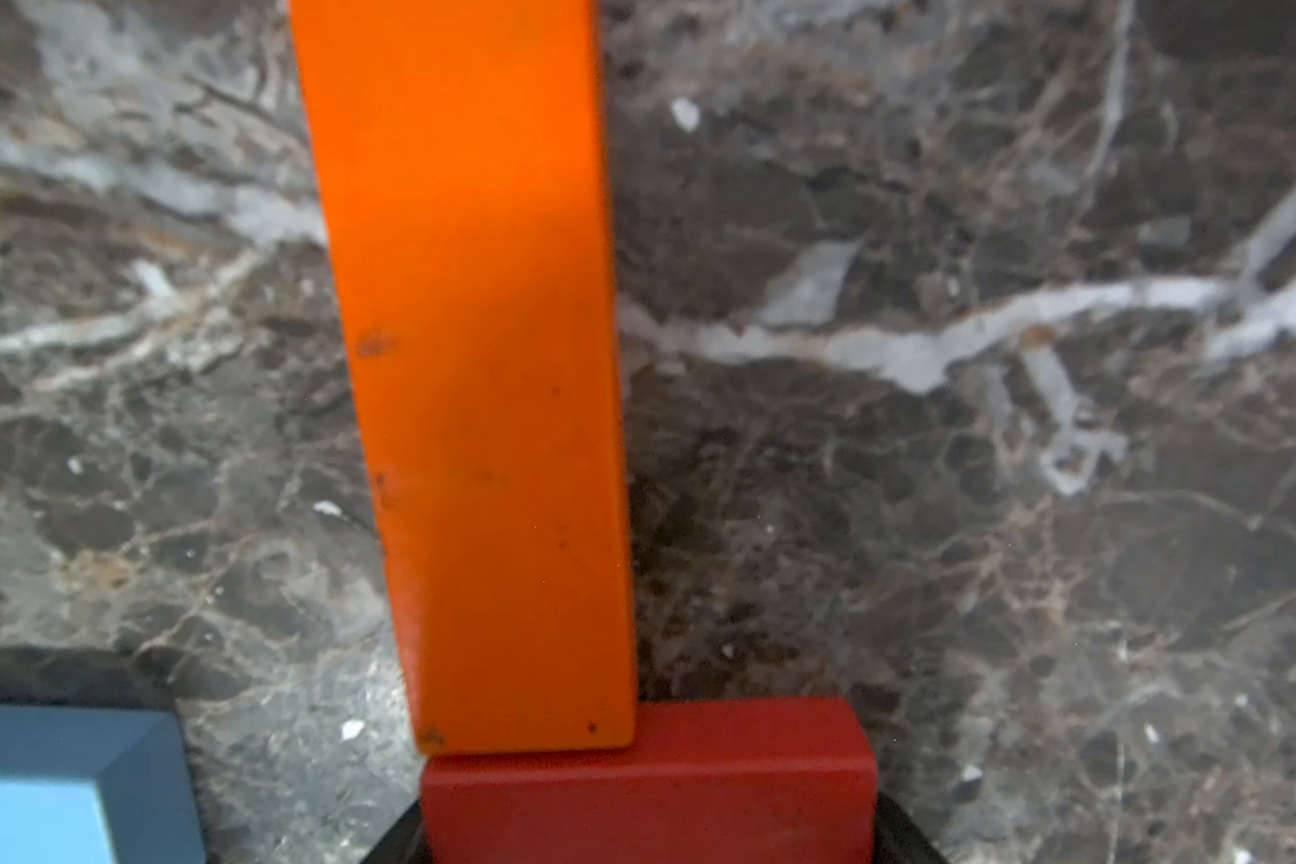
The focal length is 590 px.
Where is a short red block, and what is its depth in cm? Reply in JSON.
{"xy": [700, 838], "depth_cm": 8.0}
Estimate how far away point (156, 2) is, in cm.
6.8
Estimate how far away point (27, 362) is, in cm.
7.9
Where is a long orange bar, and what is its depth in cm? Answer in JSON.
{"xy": [442, 31], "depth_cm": 5.7}
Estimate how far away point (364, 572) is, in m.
0.087
